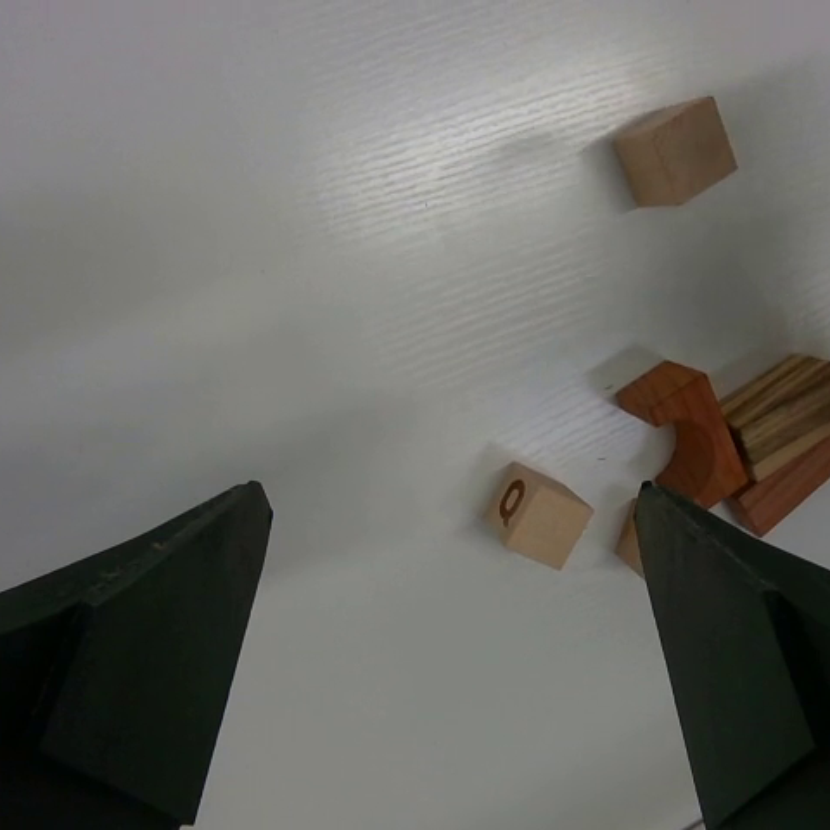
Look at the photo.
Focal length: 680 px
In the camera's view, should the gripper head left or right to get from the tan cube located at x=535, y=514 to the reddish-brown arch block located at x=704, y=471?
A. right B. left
A
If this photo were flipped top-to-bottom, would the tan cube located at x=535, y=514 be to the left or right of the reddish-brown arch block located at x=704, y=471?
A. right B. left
B
